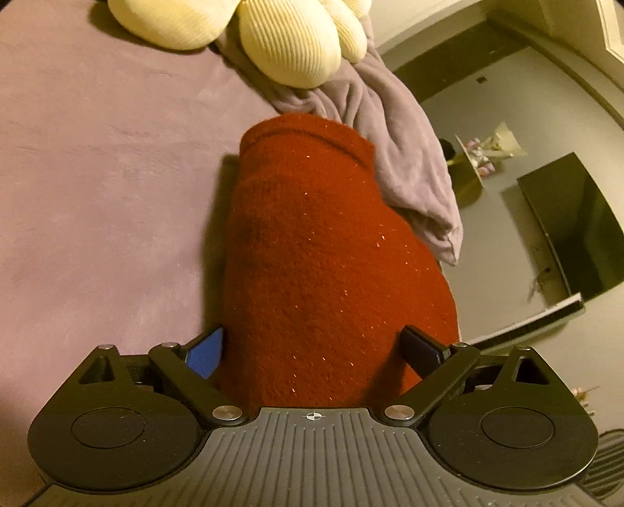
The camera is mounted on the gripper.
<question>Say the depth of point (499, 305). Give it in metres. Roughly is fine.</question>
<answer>1.55 metres</answer>
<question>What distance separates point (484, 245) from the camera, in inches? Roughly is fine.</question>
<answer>69 inches</answer>
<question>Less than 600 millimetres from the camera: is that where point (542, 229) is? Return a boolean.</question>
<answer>false</answer>
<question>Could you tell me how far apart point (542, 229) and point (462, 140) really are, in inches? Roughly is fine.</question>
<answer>41 inches</answer>
